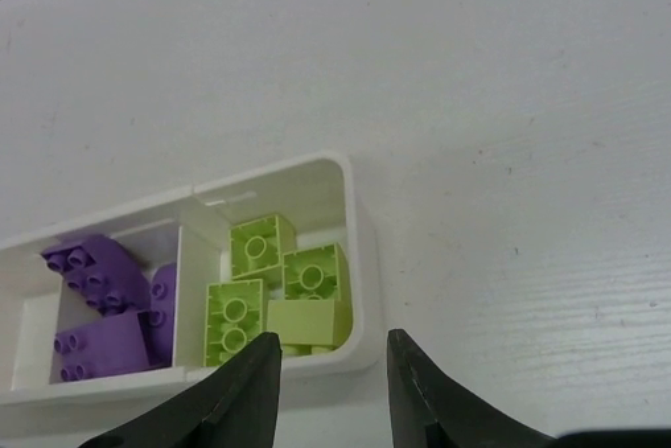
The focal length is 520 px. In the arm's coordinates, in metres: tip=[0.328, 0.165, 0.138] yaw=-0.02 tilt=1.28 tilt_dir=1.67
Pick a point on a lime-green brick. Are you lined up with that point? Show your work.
Lime-green brick: pixel (259, 243)
Spot straight below the gripper: (433, 397)
Gap right in the image ≈ -0.084 m
Gap up in the image ≈ 0.083 m
Image right, in the arm's axes = (cos(yaw), sin(yaw)) = (cos(-0.02), sin(-0.02)) = (1.000, -0.020)
Image up, in the arm's axes = (-sin(yaw), cos(yaw)) = (0.020, 1.000)
Move = gap right × image right + gap up × image up = -0.084 × (1.000, -0.020) + 0.083 × (0.020, 1.000) = (-0.082, 0.085) m
Goal = tip + move = (0.328, 0.165) + (-0.082, 0.085) = (0.246, 0.250) m
Distance to move = √((-0.082)² + 0.085²) = 0.118 m
Lined up (within 0.02 m)? 0.118 ≥ 0.02, so no
